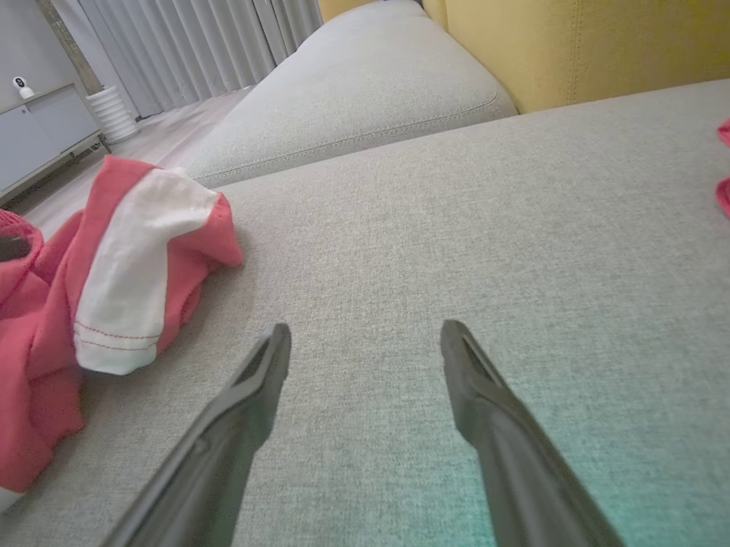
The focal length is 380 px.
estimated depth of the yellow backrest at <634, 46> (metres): 0.403
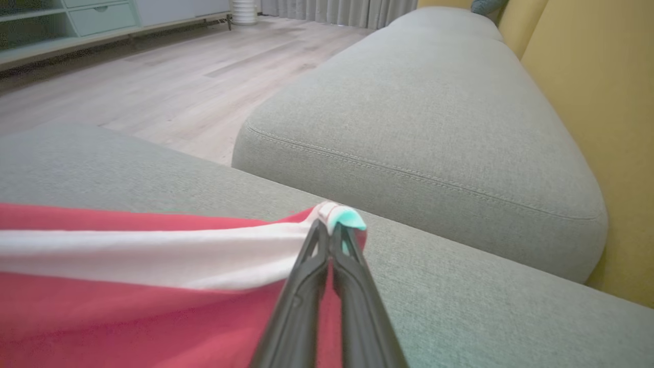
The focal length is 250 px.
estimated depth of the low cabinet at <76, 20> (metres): 1.414
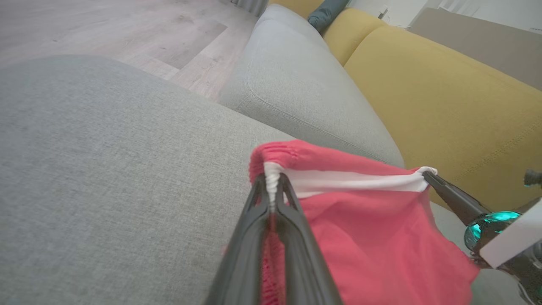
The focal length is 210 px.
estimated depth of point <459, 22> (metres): 1.032
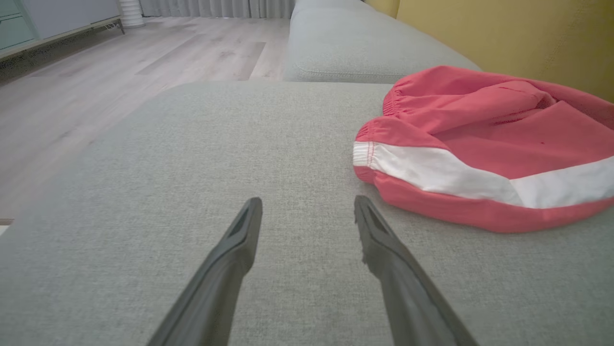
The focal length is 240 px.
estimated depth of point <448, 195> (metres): 0.170
